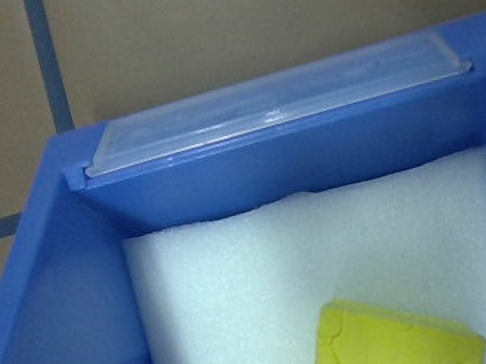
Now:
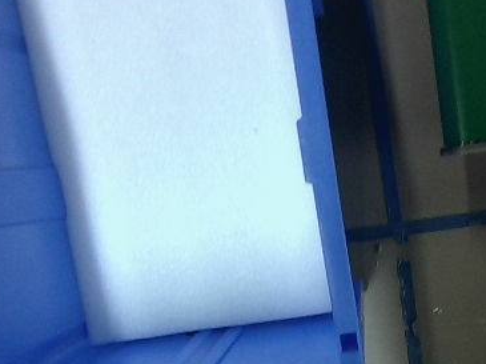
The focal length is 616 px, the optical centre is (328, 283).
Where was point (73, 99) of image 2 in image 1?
out of view
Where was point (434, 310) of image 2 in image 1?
out of view
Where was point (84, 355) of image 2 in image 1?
out of view
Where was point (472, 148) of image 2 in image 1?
out of view
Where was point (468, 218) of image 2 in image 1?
out of view
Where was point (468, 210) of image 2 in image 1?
out of view
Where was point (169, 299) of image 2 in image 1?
out of view
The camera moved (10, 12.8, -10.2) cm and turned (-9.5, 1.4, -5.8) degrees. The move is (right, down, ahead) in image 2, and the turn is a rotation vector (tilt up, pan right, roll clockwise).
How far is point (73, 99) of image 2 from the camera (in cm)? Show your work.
Same point in image 1: out of view, so can't triangulate
Depth by eye ≈ 38.7 cm
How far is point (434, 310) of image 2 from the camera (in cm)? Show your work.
Same point in image 1: out of view, so can't triangulate
Depth by eye ≈ 43.1 cm
